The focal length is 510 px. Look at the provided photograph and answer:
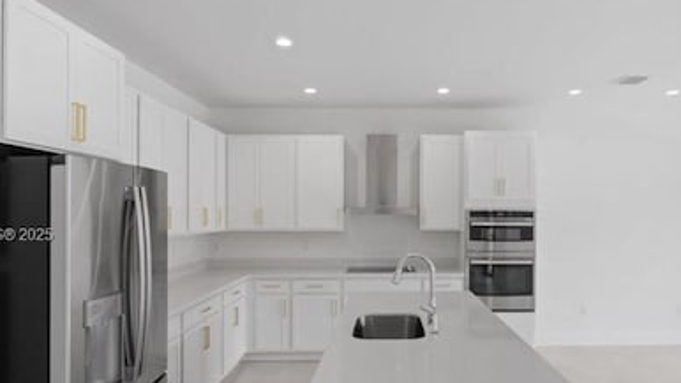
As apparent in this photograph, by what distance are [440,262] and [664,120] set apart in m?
3.07

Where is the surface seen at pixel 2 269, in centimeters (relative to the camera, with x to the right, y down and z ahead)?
(-116, 28, 190)

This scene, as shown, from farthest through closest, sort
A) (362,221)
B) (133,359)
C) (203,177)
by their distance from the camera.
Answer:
(362,221)
(203,177)
(133,359)

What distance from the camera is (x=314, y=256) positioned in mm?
5783

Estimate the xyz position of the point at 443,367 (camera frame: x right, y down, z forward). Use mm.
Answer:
(383, 654, 1820)

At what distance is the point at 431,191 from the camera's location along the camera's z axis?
17.7ft

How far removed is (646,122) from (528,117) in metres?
1.40

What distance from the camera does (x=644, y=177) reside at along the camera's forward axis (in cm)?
563

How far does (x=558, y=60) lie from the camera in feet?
13.0

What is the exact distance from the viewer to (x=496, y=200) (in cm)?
516

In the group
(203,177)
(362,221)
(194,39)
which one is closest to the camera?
(194,39)

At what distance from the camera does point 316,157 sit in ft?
18.1

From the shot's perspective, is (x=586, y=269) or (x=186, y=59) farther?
(x=586, y=269)

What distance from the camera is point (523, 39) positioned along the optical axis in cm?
351

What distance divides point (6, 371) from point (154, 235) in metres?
0.84

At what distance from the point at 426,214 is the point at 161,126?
8.87ft

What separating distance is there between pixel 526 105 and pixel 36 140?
4.79 metres

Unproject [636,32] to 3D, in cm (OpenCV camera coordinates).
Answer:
(194, -104, 329)

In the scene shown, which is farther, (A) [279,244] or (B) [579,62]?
(A) [279,244]

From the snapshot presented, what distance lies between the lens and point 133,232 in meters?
2.30

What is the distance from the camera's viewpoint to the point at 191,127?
4609 millimetres

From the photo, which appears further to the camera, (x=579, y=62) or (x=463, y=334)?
(x=579, y=62)

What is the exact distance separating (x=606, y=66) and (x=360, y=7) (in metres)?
2.23
